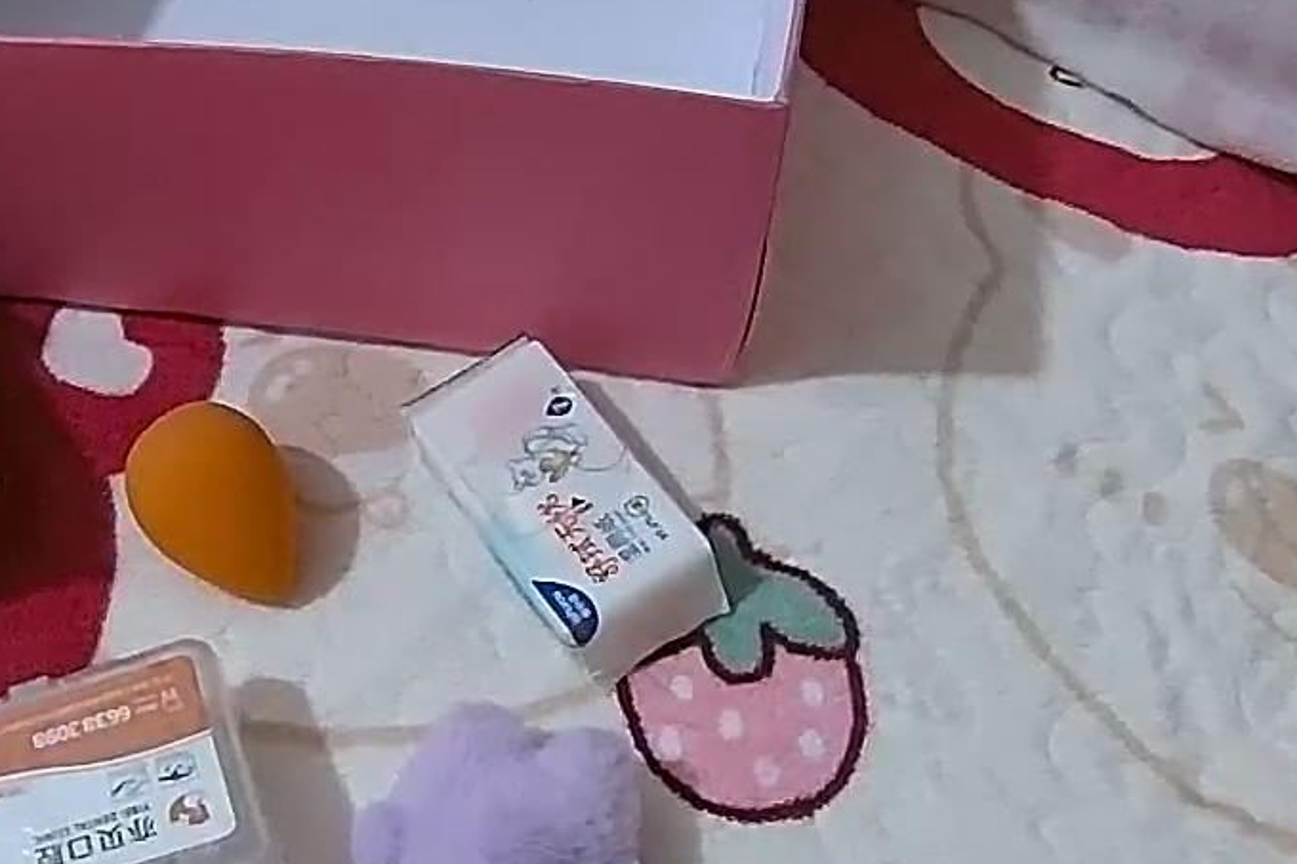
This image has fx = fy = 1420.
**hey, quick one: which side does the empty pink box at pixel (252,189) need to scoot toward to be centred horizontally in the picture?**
right

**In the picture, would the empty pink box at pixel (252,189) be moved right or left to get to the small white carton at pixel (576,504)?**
right

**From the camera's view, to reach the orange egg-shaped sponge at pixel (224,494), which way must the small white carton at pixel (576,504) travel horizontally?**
left

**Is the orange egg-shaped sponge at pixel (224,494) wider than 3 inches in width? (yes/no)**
no

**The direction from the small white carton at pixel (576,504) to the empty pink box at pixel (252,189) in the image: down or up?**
up

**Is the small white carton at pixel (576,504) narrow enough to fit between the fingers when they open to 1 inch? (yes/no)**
no

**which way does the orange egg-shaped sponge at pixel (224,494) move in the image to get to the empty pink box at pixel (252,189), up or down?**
up

